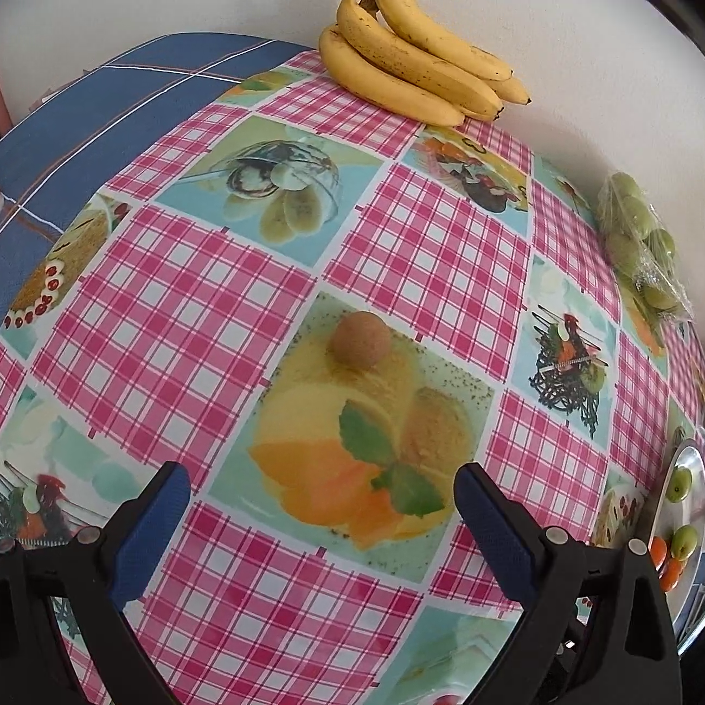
> To pick up the small brown round fruit, how wide is it across in mm? Reply in plain English.
The true width of the small brown round fruit is 28 mm.
